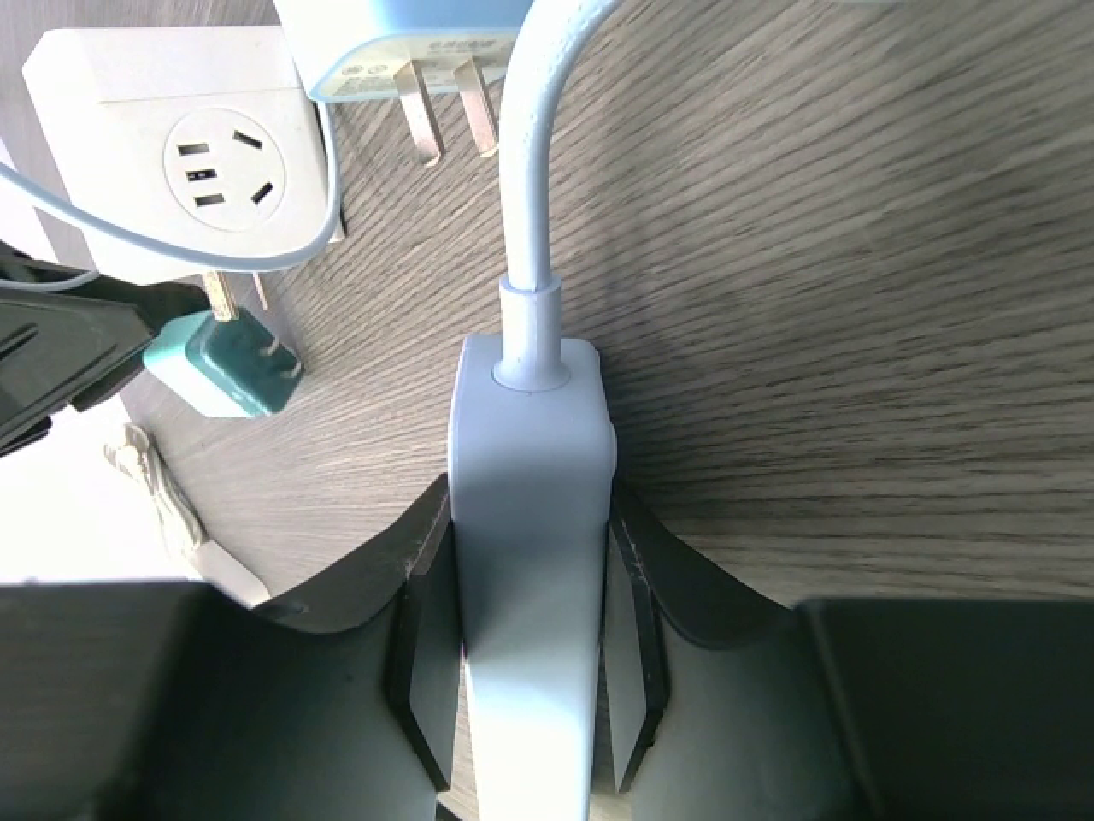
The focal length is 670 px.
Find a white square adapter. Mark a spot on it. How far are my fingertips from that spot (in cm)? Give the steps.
Where the fingertips would meet: pixel (537, 490), depth ≈ 14.9 cm
White square adapter: pixel (183, 137), depth ≈ 16.7 cm
Ahead = object depth − fingertip depth = 16.7 − 14.9 = 1.8 cm
Right of the fingertips ≈ -8.9 cm
Down from the fingertips ≈ -8.6 cm
Straight-line distance = √(ahead² + right² + down²) = √(1.8² + (-8.9)² + (-8.6)²) = 12.5 cm
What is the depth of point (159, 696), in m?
0.031
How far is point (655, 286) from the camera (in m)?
0.122
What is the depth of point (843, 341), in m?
0.099
